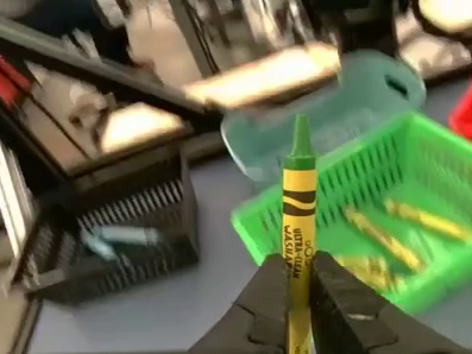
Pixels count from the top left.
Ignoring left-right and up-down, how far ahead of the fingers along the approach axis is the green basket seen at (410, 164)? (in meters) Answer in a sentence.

The approach-axis offset between the TCP and the green basket seen at (410, 164) is 0.193m.

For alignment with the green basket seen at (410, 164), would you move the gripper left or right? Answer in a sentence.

In the photo, the green basket seen at (410, 164) is found to the right of the gripper.

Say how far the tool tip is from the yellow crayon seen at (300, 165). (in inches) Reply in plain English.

Straight-line range from the fingertips to the yellow crayon seen at (300, 165): 1.3in.

